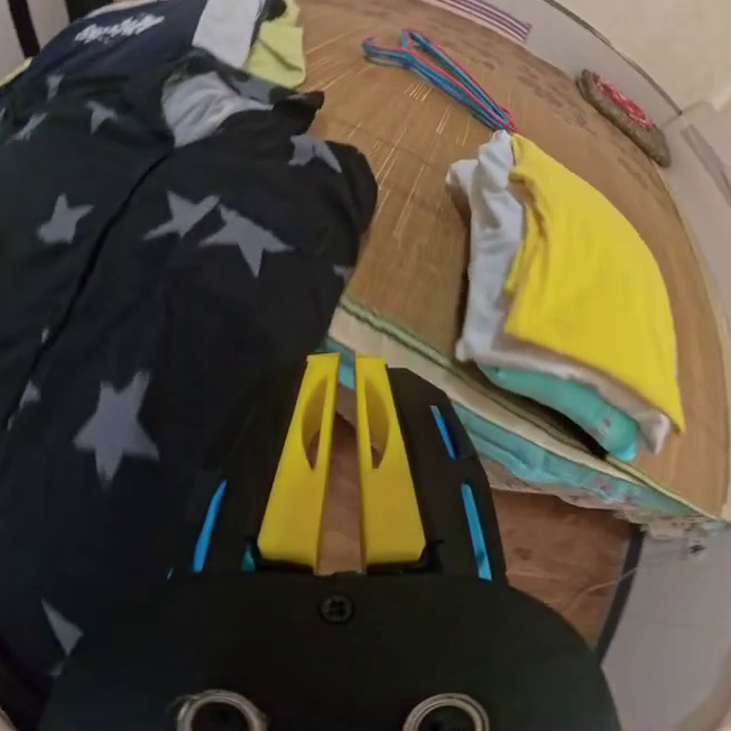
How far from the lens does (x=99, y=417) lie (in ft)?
0.52

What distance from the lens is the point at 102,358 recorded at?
17.6 cm

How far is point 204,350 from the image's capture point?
0.20 meters

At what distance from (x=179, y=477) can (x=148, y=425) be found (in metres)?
0.04

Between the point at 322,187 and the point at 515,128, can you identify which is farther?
the point at 515,128

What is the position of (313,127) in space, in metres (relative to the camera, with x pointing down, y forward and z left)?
(-0.311, 0.338, 0.060)

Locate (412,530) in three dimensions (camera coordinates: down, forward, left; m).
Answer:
(0.036, 0.064, -0.011)

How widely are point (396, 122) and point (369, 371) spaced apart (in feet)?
1.54

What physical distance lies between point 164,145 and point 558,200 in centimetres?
35.9

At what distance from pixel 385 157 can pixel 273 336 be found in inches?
11.80

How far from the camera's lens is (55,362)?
16.6cm

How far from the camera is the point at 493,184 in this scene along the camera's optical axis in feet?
0.83

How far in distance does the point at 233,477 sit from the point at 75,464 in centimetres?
17.5

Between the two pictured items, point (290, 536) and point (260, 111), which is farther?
point (260, 111)

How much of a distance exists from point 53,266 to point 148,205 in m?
0.11

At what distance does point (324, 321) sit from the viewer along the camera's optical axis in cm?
23.5

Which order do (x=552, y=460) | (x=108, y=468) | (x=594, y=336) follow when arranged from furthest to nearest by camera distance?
(x=552, y=460)
(x=594, y=336)
(x=108, y=468)

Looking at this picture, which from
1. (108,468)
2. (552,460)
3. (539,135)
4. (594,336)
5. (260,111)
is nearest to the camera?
(108,468)

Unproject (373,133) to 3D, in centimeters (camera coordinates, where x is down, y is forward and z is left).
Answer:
(-31.9, 36.8, -1.9)

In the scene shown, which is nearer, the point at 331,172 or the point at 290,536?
the point at 290,536

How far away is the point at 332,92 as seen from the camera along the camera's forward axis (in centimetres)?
38.1

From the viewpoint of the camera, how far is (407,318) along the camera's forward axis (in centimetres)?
29.2

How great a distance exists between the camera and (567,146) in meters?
0.60
